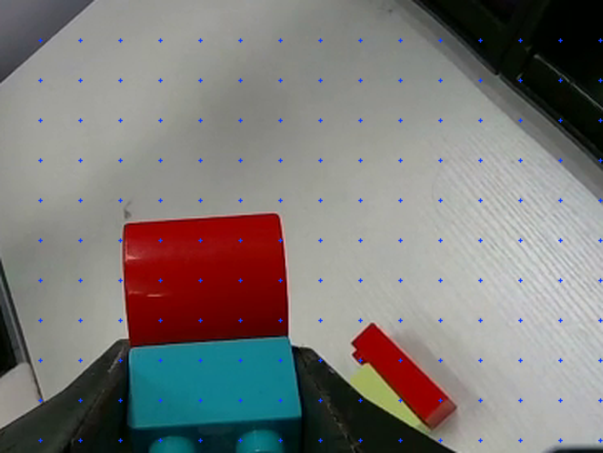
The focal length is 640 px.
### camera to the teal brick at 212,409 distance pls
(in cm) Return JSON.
{"result_cm": 11.3}

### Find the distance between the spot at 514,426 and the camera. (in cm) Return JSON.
{"result_cm": 37.6}

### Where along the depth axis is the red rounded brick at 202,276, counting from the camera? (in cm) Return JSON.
{"result_cm": 12.3}

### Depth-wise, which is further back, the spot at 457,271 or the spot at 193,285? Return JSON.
{"result": "spot at 457,271"}

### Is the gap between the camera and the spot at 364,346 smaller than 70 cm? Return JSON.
{"result": true}

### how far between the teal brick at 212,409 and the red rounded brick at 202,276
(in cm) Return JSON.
{"result_cm": 2.6}

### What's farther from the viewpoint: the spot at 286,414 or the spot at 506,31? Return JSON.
{"result": "spot at 506,31"}

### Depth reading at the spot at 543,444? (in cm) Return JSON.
{"result_cm": 36.7}

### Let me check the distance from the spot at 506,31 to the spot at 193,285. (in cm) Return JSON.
{"result_cm": 36.5}

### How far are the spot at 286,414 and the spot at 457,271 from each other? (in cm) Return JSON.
{"result_cm": 33.1}

